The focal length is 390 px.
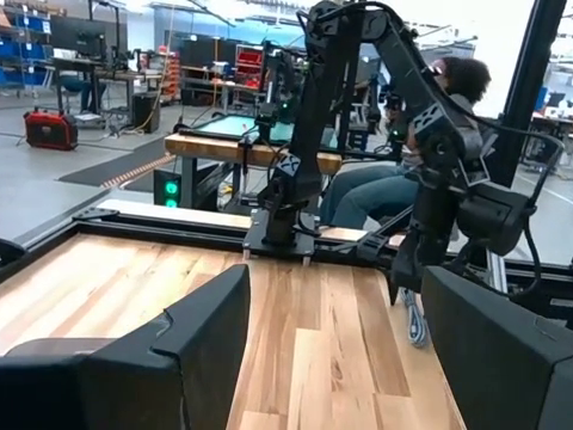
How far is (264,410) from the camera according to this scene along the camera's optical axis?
38.2 centimetres

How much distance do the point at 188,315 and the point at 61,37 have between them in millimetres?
6009

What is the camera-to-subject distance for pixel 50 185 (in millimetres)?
3317

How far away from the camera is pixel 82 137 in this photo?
499.3 centimetres

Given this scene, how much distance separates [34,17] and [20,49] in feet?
1.42

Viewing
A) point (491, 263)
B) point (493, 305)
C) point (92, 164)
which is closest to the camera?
point (493, 305)

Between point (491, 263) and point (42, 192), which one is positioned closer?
point (491, 263)

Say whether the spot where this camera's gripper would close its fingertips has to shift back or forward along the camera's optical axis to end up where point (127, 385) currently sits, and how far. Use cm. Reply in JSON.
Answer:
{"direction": "back", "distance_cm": 6.1}

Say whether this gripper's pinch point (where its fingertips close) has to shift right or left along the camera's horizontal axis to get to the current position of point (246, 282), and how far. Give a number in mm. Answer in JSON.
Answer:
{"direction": "left", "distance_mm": 27}

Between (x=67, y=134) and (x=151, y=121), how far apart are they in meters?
1.20

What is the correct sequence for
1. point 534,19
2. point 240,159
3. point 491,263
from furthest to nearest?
point 240,159 → point 491,263 → point 534,19

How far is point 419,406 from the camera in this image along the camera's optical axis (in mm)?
401

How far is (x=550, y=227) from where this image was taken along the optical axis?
10.816ft

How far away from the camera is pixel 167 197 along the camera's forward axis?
2.26 m

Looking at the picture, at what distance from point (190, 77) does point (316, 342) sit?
539.6 centimetres

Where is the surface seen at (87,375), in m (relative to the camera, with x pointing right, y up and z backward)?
(-0.020, -0.016, -0.040)

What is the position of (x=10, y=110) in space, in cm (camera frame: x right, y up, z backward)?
(-372.2, 141.0, -543.7)

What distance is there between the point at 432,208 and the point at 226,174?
2267 mm

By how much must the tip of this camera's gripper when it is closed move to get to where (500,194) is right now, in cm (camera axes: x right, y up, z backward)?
(23.8, 4.5, -33.4)

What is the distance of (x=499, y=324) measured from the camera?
6.9 centimetres

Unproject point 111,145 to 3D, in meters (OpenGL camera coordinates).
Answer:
(-2.093, 0.838, -4.781)

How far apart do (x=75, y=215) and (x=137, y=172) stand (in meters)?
3.31

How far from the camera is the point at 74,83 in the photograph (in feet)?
17.25

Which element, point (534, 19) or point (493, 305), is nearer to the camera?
point (493, 305)

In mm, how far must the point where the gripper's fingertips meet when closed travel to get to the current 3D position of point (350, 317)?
463

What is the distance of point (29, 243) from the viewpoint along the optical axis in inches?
24.27

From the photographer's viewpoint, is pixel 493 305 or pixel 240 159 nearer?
pixel 493 305
